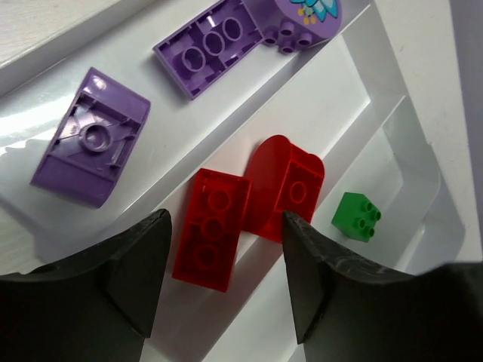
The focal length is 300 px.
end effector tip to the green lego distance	0.142 metres.
